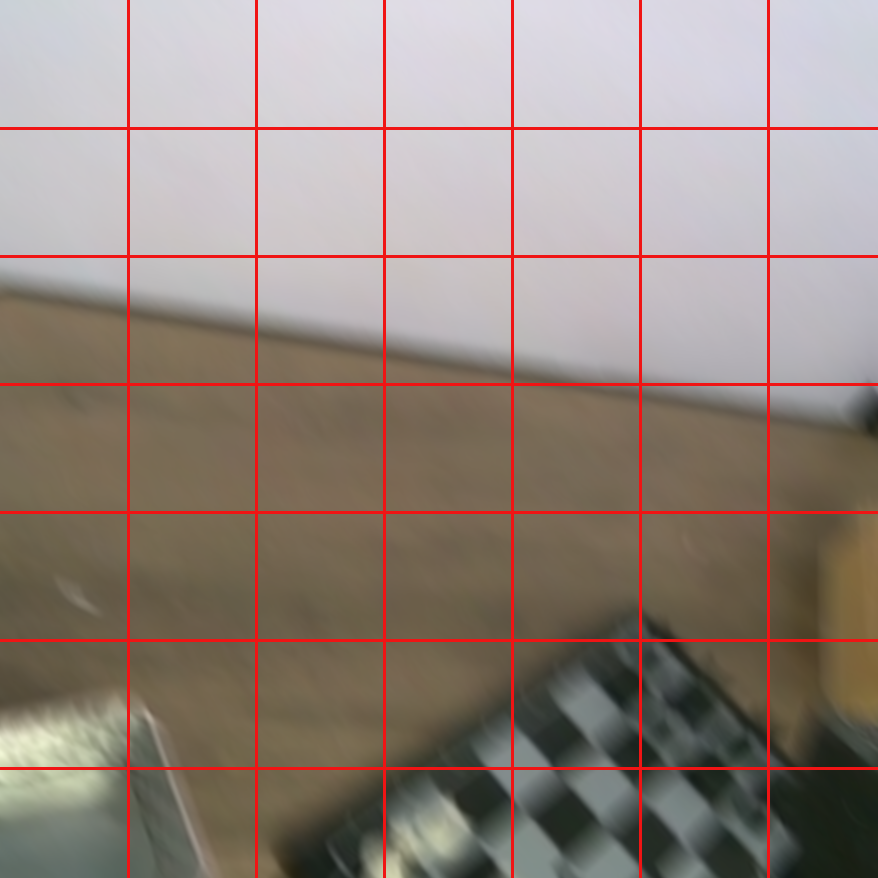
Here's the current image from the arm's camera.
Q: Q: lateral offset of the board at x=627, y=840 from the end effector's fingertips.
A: 13.6 cm right
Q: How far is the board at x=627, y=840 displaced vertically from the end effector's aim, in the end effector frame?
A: 30.2 cm down
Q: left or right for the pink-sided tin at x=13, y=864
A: Left
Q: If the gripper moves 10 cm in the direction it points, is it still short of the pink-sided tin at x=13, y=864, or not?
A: Yes
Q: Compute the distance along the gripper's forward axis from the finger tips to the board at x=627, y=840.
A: 26.4 cm
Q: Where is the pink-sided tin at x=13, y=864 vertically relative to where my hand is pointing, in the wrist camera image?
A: 23.9 cm down
